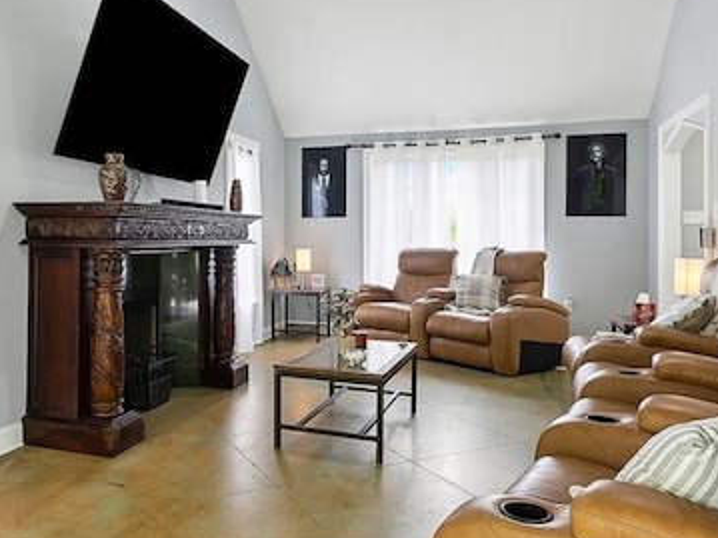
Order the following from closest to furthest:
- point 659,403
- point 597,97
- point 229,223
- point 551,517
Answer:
1. point 551,517
2. point 659,403
3. point 229,223
4. point 597,97

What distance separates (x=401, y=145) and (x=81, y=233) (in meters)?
4.59

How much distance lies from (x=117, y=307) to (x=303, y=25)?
3.83 m

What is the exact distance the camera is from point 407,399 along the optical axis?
4.41 m

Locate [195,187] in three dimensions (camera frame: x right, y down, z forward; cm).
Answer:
(-136, -68, 491)

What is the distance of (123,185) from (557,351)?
3.77m

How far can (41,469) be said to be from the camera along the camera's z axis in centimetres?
282

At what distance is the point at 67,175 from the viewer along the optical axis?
348cm

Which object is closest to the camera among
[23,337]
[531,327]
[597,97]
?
[23,337]

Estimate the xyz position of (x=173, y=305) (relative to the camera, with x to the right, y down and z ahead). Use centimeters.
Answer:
(-135, 26, 433)

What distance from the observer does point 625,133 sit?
6.57m

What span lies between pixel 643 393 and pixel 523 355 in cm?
240

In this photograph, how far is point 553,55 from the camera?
5910 millimetres

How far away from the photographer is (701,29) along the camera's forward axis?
4677 millimetres

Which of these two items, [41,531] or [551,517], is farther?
[41,531]

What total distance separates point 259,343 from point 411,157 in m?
2.67

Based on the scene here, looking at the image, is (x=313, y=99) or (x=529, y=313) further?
(x=313, y=99)

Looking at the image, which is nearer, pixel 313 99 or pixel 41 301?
pixel 41 301

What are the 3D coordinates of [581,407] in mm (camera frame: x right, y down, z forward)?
(899, 564, 2723)

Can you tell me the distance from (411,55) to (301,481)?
4.51m

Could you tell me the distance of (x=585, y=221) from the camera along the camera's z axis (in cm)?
668

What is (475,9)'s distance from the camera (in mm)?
5524

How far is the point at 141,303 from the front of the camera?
400 cm
